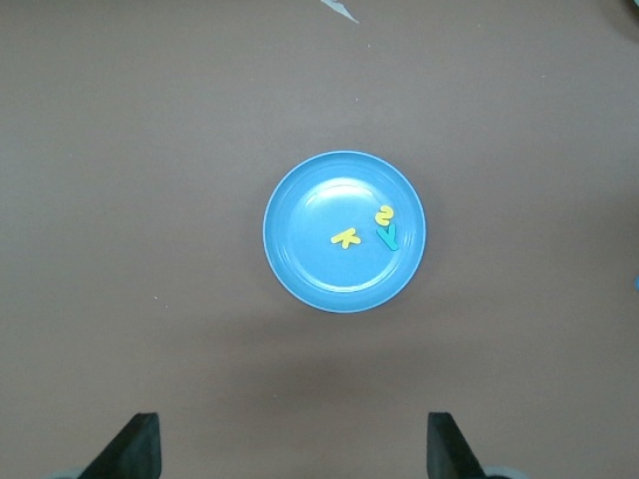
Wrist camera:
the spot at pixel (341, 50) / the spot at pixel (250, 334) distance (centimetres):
37.5
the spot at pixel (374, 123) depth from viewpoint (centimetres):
56.5
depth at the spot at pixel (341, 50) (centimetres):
56.0
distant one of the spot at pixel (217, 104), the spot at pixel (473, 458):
spot at pixel (217, 104)
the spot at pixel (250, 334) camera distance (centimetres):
58.5
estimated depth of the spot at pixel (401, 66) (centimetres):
56.0
